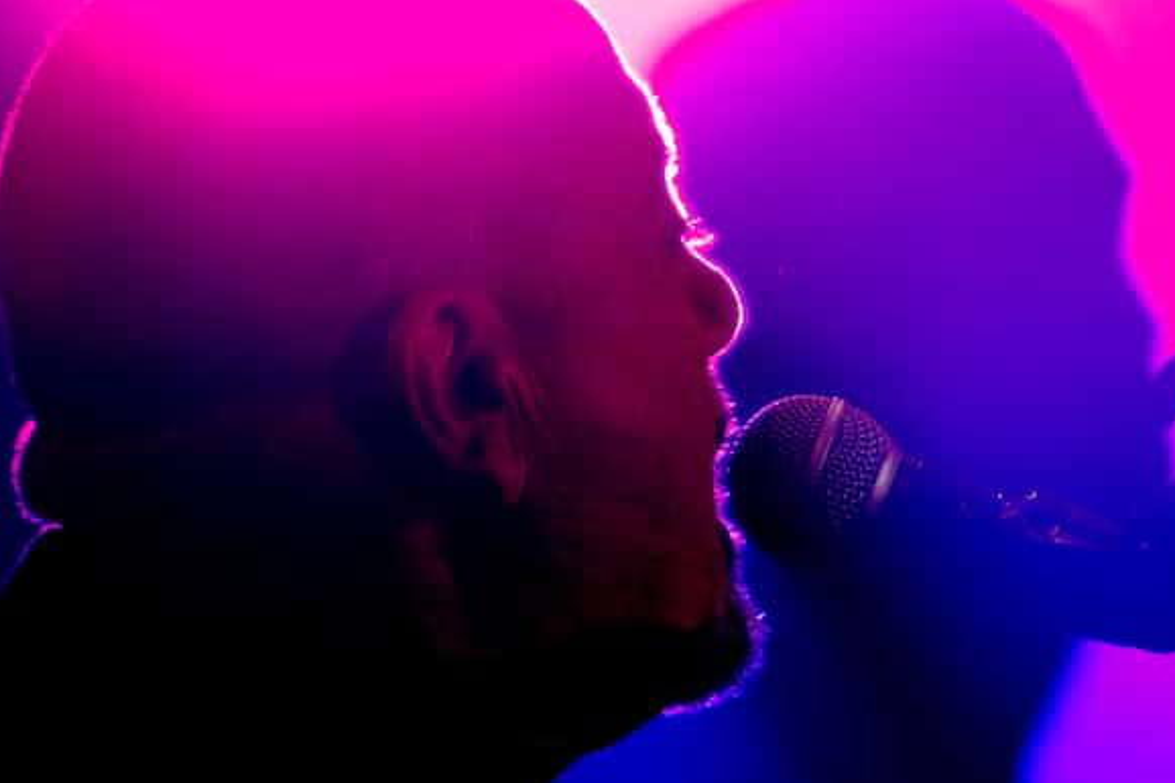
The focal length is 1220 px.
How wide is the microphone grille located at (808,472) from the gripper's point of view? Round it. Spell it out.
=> five centimetres
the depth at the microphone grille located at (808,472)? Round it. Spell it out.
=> thirty-five centimetres
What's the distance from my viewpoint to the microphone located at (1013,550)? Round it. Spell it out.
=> thirty-five centimetres
